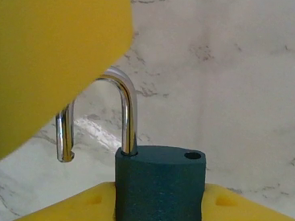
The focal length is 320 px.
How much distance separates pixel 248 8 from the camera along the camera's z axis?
0.392 ft

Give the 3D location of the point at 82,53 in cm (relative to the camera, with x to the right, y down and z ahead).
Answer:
(-0.9, -0.8, 4.3)

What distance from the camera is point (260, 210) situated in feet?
0.252

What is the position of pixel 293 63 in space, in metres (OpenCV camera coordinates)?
(0.055, -0.018, 0.118)

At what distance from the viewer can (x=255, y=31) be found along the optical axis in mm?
120

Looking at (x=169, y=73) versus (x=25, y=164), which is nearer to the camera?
(x=169, y=73)

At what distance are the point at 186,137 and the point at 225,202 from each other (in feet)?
0.180

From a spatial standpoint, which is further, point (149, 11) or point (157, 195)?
point (149, 11)

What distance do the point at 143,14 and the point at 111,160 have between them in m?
0.068

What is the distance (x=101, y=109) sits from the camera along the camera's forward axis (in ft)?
0.481

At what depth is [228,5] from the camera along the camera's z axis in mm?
122

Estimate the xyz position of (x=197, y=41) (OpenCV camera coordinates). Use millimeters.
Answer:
(21, -28, 128)

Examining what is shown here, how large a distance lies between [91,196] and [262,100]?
2.96 inches

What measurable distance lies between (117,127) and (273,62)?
7.2 cm

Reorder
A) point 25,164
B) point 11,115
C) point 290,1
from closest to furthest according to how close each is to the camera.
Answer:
point 11,115, point 290,1, point 25,164

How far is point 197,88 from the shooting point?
0.131 metres

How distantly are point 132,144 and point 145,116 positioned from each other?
0.055 meters

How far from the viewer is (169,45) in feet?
0.432

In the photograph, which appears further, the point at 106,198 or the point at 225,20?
the point at 225,20

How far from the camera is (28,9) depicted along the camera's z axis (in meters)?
0.035

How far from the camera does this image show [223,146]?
131 mm

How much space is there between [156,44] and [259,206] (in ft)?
0.259

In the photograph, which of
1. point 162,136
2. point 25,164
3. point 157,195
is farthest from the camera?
point 25,164
